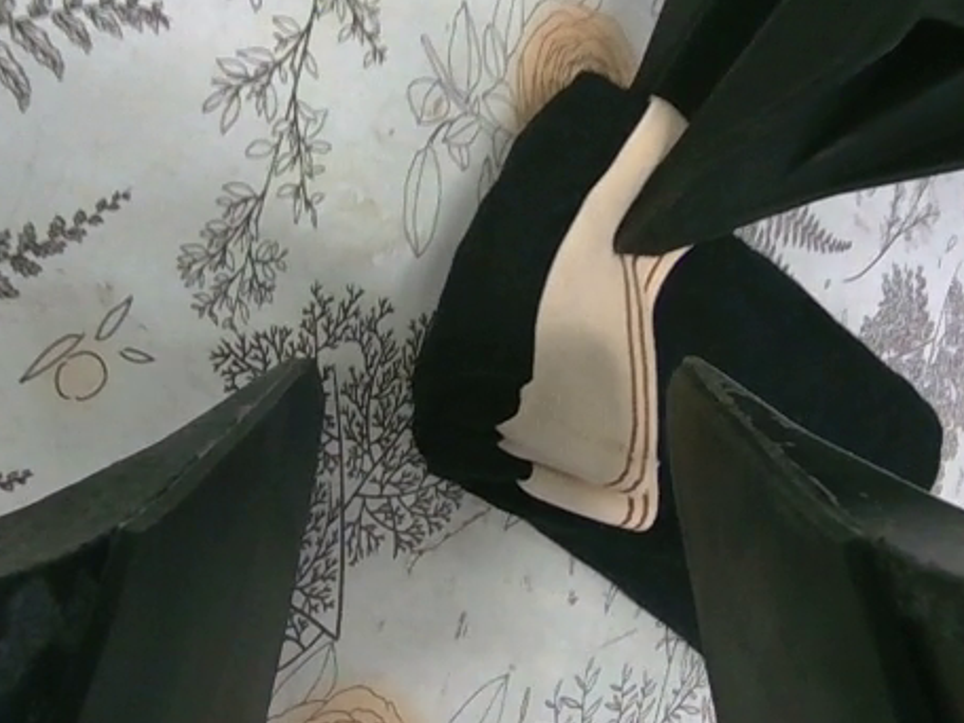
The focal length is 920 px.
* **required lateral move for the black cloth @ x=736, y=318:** Right.
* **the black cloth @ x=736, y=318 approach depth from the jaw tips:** 0.051 m.
